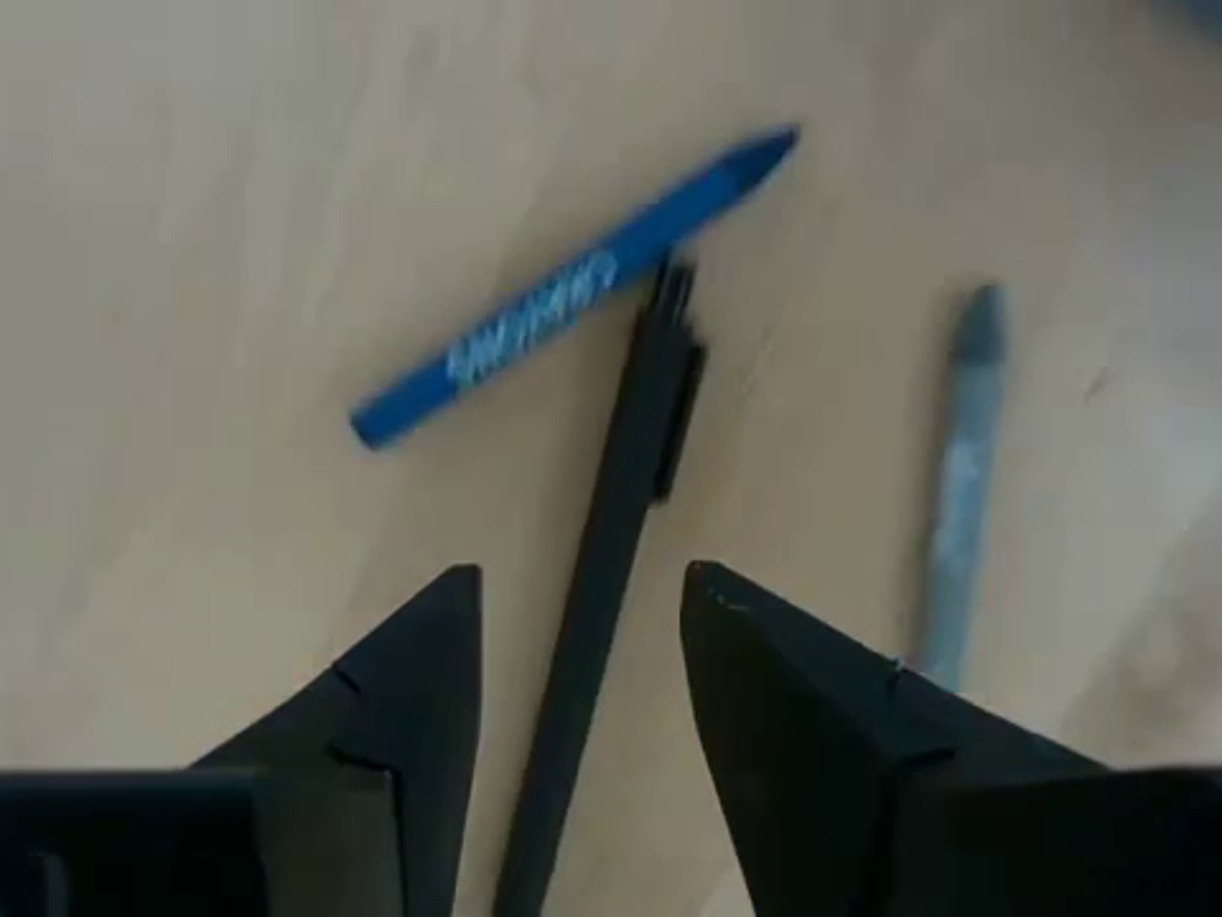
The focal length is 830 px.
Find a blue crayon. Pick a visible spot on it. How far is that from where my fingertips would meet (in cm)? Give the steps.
Where the fingertips would meet: pixel (580, 610), depth ≈ 11.0 cm
Blue crayon: pixel (571, 291), depth ≈ 13.8 cm
Ahead = object depth − fingertip depth = 13.8 − 11.0 = 2.8 cm
Right of the fingertips ≈ 0.1 cm
Down from the fingertips ≈ -4.8 cm
Total distance = √(ahead² + right² + down²) = √(2.8² + 0.1² + (-4.8)²) = 5.6 cm
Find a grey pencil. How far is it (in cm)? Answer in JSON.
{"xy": [966, 485], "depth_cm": 15.0}
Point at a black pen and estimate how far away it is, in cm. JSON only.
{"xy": [622, 510], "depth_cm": 14.7}
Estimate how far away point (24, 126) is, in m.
0.128
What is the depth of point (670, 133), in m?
0.134
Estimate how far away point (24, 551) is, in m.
0.144
